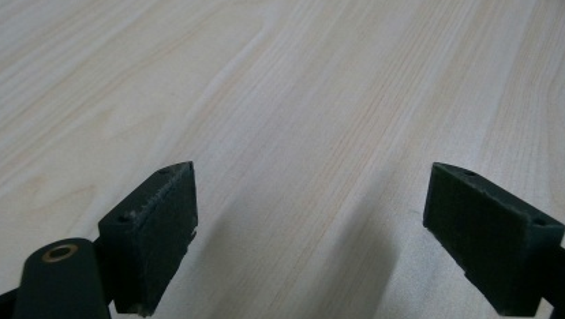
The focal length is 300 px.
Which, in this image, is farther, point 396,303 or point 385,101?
point 385,101

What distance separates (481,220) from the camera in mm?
73

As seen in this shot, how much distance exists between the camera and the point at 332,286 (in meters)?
0.108

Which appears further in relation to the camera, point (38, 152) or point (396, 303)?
point (38, 152)

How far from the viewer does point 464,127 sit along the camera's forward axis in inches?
5.37

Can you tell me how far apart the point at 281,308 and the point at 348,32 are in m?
0.139

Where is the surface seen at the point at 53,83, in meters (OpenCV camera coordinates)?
(-0.109, -0.036, 0.142)

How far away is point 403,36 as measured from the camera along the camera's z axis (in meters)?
0.159

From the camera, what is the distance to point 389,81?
0.481ft

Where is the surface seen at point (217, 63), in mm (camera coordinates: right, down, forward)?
(-32, -48, 149)

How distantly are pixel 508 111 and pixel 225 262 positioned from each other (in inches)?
5.79

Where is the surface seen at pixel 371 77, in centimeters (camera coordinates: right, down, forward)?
(4.5, -4.1, 14.7)

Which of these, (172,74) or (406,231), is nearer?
(406,231)

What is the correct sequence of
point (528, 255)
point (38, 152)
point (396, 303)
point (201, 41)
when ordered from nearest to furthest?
1. point (528, 255)
2. point (396, 303)
3. point (38, 152)
4. point (201, 41)

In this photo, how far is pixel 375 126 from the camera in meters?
0.136

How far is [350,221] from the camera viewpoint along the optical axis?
0.387 ft

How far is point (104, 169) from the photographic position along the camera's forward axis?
12.5 cm

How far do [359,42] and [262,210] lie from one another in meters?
0.103

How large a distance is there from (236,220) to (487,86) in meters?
0.139

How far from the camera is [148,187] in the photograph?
76 mm

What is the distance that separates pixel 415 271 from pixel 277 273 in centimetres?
5.2

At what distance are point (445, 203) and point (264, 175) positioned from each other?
2.69 inches

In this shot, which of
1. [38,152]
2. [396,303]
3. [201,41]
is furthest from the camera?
[201,41]
